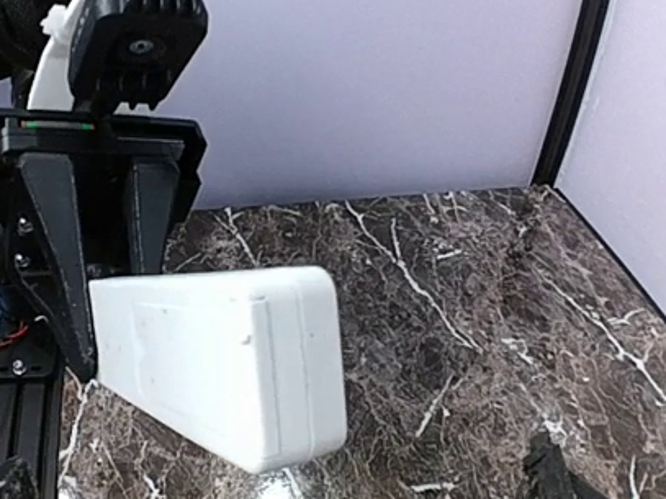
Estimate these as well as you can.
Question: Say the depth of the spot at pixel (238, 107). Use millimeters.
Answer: 690

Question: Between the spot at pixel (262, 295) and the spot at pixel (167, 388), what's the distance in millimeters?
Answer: 43

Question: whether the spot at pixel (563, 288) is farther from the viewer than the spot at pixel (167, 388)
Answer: yep

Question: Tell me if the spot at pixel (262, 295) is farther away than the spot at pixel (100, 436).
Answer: nope

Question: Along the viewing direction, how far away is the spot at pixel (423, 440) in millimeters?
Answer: 492

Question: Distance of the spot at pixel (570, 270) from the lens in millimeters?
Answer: 702

